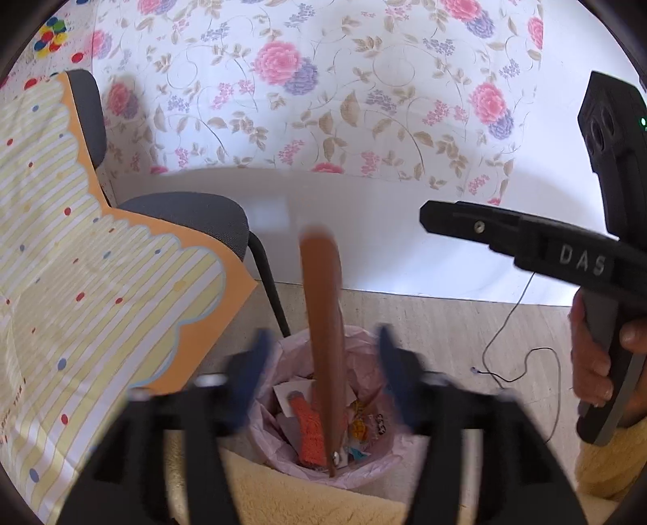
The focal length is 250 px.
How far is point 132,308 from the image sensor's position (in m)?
0.191

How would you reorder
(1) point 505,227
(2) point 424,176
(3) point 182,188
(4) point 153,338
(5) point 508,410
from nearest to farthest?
(5) point 508,410, (1) point 505,227, (4) point 153,338, (2) point 424,176, (3) point 182,188

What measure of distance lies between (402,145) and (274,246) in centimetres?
47.1

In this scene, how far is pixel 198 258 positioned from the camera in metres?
0.245

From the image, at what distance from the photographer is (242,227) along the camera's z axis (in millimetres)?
308

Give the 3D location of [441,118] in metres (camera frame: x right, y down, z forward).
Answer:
(0.274, -0.356, 0.449)

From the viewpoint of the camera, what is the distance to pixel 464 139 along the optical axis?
1.549 ft

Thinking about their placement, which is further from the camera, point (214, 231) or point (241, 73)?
point (241, 73)

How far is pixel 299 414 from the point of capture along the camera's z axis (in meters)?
0.377

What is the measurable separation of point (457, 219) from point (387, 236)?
1.973ft

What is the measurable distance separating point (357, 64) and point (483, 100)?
1.014 ft

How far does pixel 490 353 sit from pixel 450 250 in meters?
0.397

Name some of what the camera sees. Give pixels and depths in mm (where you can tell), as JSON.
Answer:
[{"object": "grey chair", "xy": [193, 218], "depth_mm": 295}, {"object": "floral sheet", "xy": [324, 80], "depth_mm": 421}, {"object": "thin dark cable", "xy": [525, 365]}, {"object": "pink-lined trash bin", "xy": [324, 456]}, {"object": "pale floor", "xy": [444, 322], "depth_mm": 785}]

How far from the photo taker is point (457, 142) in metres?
0.481

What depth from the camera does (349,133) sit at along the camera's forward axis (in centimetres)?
50.4

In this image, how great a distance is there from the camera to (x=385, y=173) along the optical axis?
1.854 feet

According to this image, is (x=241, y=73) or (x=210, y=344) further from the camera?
(x=241, y=73)

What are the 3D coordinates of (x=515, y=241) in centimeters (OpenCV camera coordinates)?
(7.7, -1.3, 7.8)
